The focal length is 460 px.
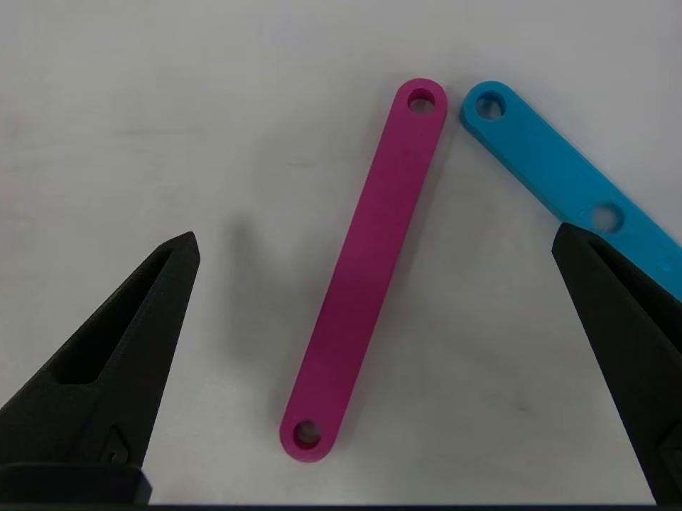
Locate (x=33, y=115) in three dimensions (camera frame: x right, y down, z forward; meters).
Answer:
(-0.116, -0.053, 0.174)

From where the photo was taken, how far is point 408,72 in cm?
16.1

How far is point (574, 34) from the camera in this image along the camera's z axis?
0.515ft

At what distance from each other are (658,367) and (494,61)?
115 millimetres

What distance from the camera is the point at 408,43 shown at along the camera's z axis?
16.2 centimetres

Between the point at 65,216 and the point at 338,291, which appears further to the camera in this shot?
the point at 65,216

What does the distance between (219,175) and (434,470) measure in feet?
0.394

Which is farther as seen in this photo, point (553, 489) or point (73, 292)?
point (73, 292)

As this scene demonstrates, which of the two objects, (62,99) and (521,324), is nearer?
(521,324)

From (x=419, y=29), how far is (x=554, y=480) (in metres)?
0.154

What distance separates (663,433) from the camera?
0.271 feet

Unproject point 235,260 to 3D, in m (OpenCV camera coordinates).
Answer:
(-0.036, 0.002, 0.158)

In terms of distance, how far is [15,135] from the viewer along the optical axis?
0.173 m

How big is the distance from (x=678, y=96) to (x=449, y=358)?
114mm

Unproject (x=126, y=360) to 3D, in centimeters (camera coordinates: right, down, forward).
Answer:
(-4.0, 1.9, 8.5)

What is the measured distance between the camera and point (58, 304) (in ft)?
0.531

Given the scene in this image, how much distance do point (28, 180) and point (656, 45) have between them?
22.5cm

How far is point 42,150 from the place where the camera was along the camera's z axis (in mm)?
171

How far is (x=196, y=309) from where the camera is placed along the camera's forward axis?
157 millimetres

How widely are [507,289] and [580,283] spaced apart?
0.117 feet

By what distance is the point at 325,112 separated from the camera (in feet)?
0.531
